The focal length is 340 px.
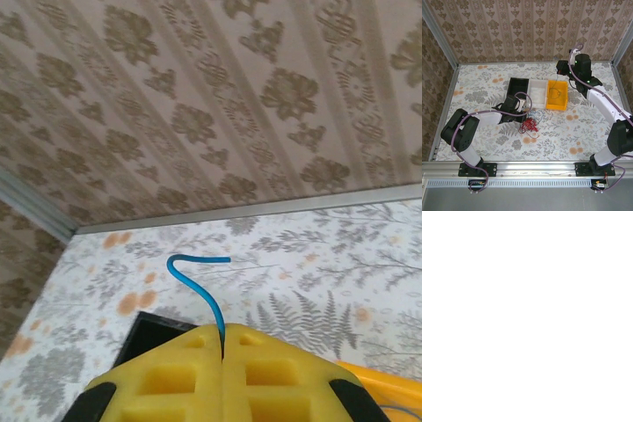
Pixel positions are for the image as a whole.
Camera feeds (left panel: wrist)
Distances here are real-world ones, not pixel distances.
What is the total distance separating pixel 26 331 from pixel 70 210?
0.273 metres

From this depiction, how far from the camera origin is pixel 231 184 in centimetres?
55.4

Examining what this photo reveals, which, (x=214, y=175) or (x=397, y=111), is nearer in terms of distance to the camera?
(x=397, y=111)

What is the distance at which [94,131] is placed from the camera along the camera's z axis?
54.5cm

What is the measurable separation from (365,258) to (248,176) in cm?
20.9

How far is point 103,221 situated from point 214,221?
0.343 meters

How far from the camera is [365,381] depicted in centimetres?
25.5

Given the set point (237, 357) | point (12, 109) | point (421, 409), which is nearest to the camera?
point (237, 357)

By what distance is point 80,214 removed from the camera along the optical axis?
0.807 meters

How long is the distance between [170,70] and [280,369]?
1.318 ft

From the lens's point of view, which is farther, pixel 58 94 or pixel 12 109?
pixel 12 109

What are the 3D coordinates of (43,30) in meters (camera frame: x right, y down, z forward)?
(-0.204, -0.219, 0.417)

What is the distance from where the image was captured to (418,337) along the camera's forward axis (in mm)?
319

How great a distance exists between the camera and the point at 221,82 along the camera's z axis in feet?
1.328

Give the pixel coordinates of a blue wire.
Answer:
(198,260)

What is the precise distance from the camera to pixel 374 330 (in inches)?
13.51

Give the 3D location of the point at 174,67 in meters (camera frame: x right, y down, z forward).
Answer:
(-0.043, -0.170, 0.408)

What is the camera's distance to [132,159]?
1.895 feet
